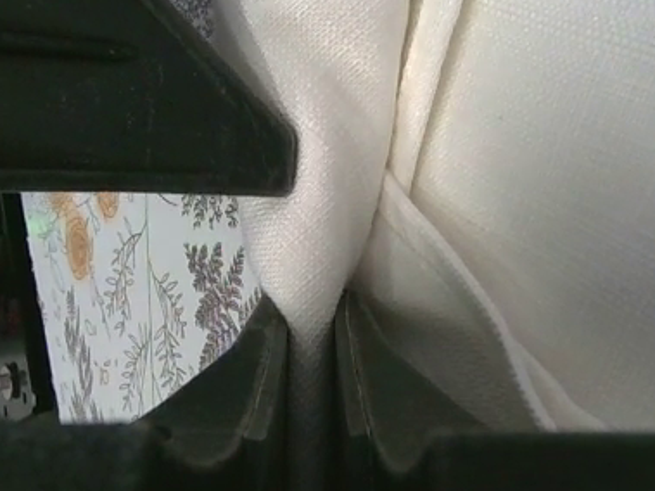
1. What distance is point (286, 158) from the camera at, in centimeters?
12.1 centimeters.
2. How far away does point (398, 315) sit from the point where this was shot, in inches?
5.5 inches.
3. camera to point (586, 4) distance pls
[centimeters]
10.9 centimeters.
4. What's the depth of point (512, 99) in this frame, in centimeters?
12.1 centimeters.
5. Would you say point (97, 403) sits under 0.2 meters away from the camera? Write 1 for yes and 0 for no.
0
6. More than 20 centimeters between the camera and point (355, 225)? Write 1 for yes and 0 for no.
0
